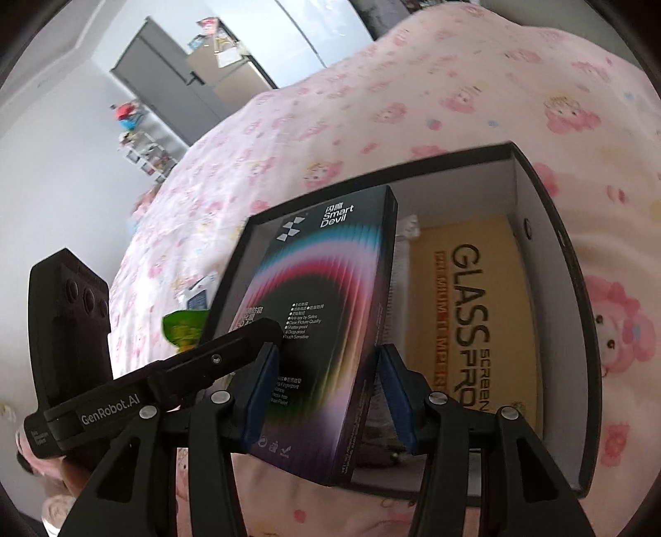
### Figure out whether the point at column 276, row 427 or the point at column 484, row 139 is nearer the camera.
The point at column 276, row 427.

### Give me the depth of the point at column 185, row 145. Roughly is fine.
Approximately 2.36 meters.

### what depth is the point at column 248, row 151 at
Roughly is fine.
Approximately 0.64 meters.

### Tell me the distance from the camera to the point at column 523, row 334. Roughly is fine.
Approximately 0.15 meters.

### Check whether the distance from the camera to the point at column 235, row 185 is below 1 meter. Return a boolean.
True

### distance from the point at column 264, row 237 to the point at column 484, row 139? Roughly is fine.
Approximately 0.32 meters.

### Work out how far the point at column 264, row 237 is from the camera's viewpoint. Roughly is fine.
Approximately 0.31 meters.

